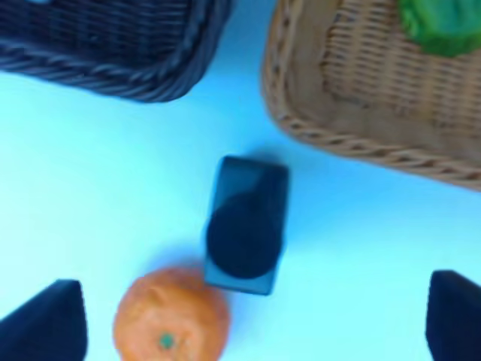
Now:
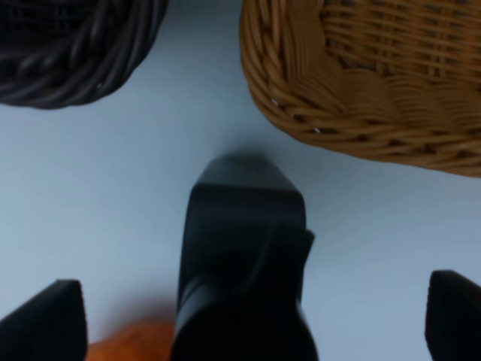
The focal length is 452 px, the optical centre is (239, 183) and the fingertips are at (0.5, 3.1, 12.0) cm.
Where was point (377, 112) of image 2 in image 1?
[350, 128]
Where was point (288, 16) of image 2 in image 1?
[293, 62]
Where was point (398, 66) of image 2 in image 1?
[374, 102]
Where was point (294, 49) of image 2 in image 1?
[296, 83]
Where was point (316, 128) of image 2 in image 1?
[307, 134]
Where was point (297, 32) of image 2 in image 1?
[298, 73]
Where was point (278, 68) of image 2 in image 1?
[283, 94]
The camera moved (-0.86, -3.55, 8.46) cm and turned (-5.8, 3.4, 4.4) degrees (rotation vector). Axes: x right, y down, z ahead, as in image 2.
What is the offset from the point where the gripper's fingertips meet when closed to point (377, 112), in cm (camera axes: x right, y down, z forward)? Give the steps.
Match in image 1: (350, 128)
Lens distortion: small
Without the rotation = (350, 128) rotated by (5.8, -3.4, -4.4) degrees = (317, 74)
Shift in x = 317 - 377 = -60 px
Pixels from centre = 317 - 239 = 78 px
Depth = (focal length × move right - pixels from centre × move ahead) / shift = (452 × (-0.86) - 78 × 8.46) / (-60) = (-388.72 - 659.88) / (-60) = -1048.6 / (-60) = 17.5 cm
Right of the camera = (x - centre x) × depth / focal length = (377 - 239) × 17.5 / 452 = 5.3 cm
Down from the camera = (y - centre y) × depth / focal length = (112 - 183) × 17.5 / 452 = -2.7 cm
From the fingertips = (right, down, depth) - fingertips = (5.3, -2.7, 17.5) - (0.5, 3.1, 12.0) = (4.8, -5.8, 5.5) cm
If I closed now, would that point be between the fingertips? no
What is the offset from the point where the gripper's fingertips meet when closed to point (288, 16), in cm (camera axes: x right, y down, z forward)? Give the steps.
Match in image 1: (293, 62)
Lens distortion: small
Without the rotation = (293, 62) rotated by (5.8, -3.4, -4.4) degrees = (256, 9)
Shift in x = 256 - 288 = -32 px
Pixels from centre = 256 - 239 = 17 px
Depth = (focal length × move right - pixels from centre × move ahead) / shift = (452 × (-0.86) - 17 × 8.46) / (-32) = (-388.72 - 143.82) / (-32) = -532.54 / (-32) = 16.6 cm
Right of the camera = (x - centre x) × depth / focal length = (288 - 239) × 16.6 / 452 = 1.8 cm
Down from the camera = (y - centre y) × depth / focal length = (16 - 183) × 16.6 / 452 = -6.1 cm
From the fingertips = (right, down, depth) - fingertips = (1.8, -6.1, 16.6) - (0.5, 3.1, 12.0) = (1.3, -9.2, 4.6) cm
If I closed now, would that point be between the fingertips? no
